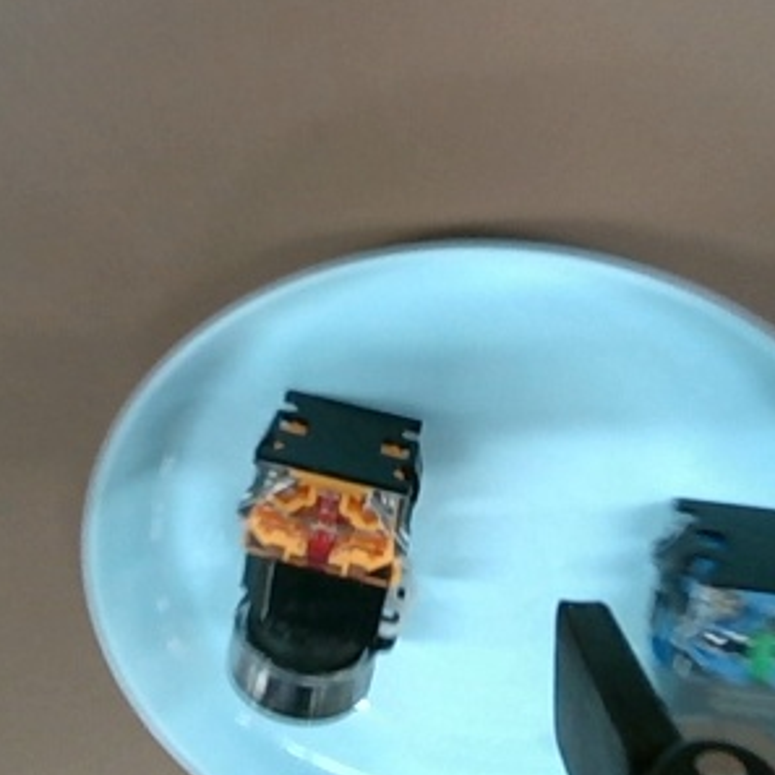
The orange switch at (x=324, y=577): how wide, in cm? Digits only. 3.5
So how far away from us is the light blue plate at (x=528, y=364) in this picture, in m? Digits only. 0.222
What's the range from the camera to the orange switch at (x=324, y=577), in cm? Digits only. 21.8
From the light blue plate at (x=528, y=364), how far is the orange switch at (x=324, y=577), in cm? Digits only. 6.4
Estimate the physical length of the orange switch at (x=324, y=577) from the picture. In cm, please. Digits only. 7.1
